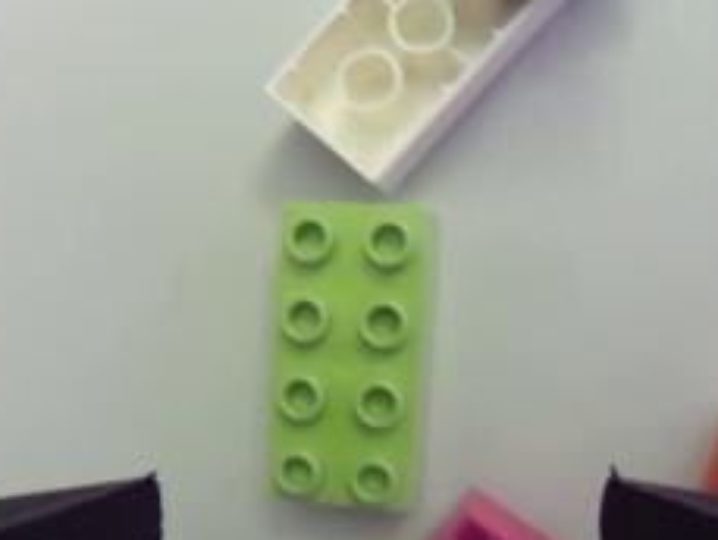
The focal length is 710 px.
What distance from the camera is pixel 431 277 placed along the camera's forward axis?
0.159 meters

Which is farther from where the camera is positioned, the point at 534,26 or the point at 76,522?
the point at 534,26

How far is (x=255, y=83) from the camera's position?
0.553 ft

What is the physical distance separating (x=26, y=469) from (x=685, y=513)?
0.560 ft

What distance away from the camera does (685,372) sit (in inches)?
5.80

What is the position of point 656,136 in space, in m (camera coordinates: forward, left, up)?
(0.150, -0.067, 0.031)

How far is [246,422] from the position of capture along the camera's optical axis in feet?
0.550

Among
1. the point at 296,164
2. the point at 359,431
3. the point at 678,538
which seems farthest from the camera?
the point at 296,164

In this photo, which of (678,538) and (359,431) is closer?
(678,538)

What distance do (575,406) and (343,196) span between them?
0.071m

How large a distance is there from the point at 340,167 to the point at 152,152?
0.049 meters

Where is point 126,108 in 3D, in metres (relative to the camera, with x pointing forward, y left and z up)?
(0.176, 0.060, 0.042)

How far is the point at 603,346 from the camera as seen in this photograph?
151 millimetres

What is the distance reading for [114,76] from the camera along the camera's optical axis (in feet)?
0.580

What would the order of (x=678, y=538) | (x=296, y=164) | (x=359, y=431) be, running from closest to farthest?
(x=678, y=538) → (x=359, y=431) → (x=296, y=164)

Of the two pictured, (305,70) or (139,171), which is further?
(139,171)

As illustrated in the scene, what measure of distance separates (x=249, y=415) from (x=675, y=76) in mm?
129

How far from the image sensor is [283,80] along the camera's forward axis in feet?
0.471

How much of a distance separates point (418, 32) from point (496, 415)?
8.5 cm

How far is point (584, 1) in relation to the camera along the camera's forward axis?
0.153 metres

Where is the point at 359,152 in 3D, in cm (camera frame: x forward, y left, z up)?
(14.2, 0.0, 2.4)

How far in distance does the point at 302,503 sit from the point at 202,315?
5.2 centimetres

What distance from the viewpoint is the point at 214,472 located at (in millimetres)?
169
